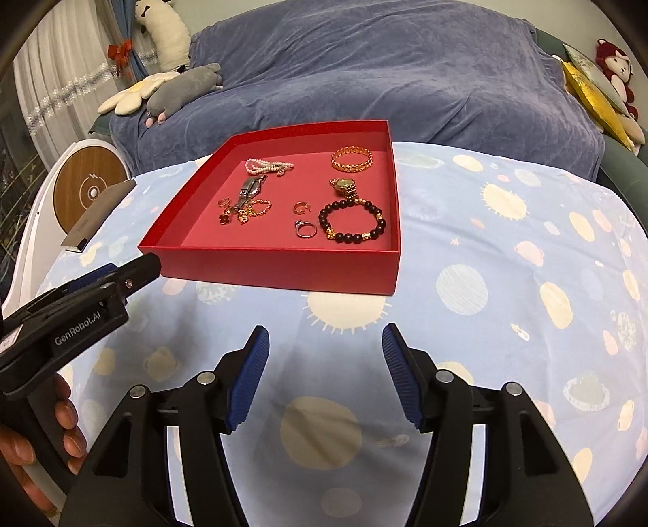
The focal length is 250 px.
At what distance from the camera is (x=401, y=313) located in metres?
0.176

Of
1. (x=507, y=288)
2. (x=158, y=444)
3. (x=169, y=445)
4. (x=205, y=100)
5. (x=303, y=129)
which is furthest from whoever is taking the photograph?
(x=205, y=100)

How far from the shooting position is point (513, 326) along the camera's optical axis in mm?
150

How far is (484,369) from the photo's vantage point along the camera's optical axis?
13.6 centimetres

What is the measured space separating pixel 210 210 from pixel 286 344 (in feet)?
0.701

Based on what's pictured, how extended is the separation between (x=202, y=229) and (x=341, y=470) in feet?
0.913

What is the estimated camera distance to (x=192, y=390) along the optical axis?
0.217ft

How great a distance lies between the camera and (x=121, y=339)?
0.611 feet

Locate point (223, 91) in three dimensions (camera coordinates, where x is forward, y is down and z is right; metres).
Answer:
(0.920, -0.828, -0.486)

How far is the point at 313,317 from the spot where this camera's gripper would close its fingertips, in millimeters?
57

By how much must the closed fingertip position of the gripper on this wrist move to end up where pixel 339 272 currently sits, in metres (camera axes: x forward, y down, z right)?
(0.042, -0.030, 0.009)

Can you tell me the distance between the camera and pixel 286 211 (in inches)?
10.57

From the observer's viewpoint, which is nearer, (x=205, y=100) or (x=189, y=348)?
(x=189, y=348)

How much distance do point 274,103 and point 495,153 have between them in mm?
750

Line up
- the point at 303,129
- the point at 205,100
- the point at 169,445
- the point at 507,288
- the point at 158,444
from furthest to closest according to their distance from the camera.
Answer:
the point at 205,100, the point at 303,129, the point at 507,288, the point at 169,445, the point at 158,444

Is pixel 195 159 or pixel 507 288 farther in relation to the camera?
pixel 195 159

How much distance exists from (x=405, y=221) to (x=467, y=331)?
121 mm

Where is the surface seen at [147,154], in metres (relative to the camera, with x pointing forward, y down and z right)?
(0.867, -0.507, -0.828)

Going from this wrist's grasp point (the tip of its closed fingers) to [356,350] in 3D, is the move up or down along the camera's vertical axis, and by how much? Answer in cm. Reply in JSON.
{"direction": "down", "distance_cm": 2.4}

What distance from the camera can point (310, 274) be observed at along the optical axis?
17.9cm

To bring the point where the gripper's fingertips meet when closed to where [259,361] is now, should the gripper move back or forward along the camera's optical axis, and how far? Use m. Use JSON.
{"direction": "back", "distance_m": 0.030}

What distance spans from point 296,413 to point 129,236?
0.355m

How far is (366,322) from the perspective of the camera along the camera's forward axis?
0.578 feet

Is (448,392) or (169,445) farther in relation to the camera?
(169,445)

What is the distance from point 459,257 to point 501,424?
172mm

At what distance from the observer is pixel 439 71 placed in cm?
69.7

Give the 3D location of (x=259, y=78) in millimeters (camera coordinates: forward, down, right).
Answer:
(924, -882, -310)
